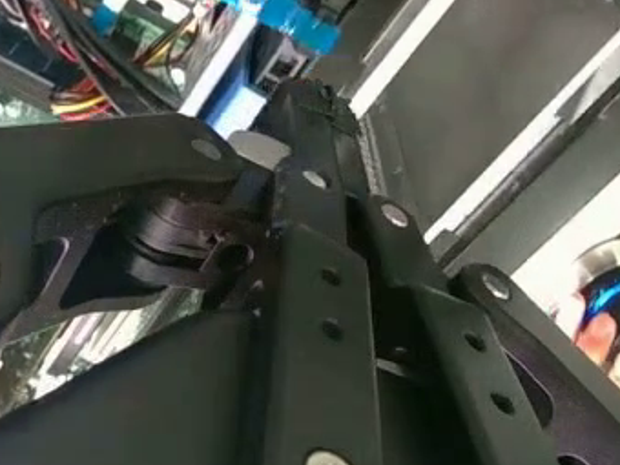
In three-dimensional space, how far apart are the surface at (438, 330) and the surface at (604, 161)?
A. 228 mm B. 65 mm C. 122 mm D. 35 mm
C
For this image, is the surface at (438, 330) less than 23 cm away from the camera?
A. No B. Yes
B
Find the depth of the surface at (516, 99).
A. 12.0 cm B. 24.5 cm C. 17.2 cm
B
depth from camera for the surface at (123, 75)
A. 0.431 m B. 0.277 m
B
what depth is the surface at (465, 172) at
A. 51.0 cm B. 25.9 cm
B
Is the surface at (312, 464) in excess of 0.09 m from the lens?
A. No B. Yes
A
